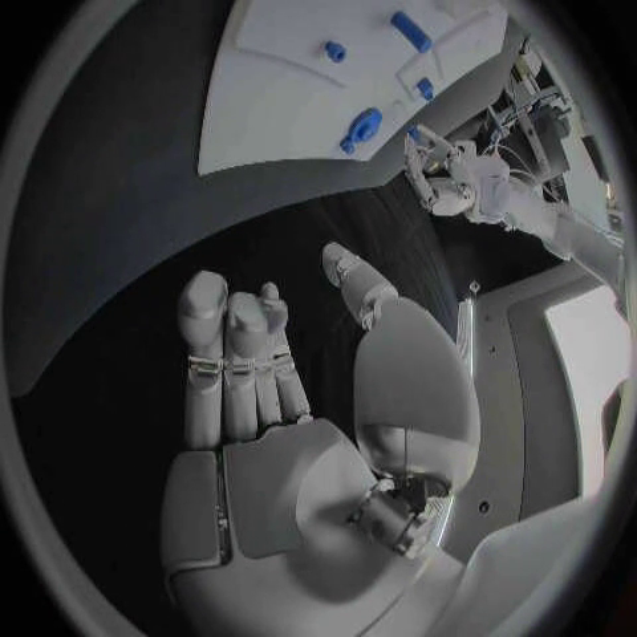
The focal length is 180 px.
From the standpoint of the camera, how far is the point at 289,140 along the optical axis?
7.16 inches

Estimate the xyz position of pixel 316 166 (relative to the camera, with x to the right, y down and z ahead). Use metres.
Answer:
(0.005, -0.230, 0.291)

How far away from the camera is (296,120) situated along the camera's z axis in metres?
0.156

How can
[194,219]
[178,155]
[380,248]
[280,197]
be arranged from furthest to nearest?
[380,248] → [280,197] → [194,219] → [178,155]

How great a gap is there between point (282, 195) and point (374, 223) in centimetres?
113.6

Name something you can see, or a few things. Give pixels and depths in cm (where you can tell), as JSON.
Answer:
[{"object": "board", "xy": [307, 80]}, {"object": "disc", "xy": [360, 129], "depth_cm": 21.6}]

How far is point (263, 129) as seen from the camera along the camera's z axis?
0.144 m

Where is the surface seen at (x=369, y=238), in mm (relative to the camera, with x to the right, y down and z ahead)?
(395, -456, 1185)

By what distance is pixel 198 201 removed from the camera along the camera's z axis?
18.0 centimetres

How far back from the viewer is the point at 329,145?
23.7cm

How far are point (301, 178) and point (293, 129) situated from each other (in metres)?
0.139

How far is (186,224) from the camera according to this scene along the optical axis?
0.197 meters

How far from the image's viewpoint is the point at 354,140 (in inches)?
9.06

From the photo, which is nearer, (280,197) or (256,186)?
(256,186)

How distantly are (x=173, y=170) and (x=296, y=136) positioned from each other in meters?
0.149

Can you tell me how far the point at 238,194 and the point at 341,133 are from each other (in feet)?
0.583

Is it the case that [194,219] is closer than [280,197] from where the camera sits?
Yes

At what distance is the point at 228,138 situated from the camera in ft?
0.421
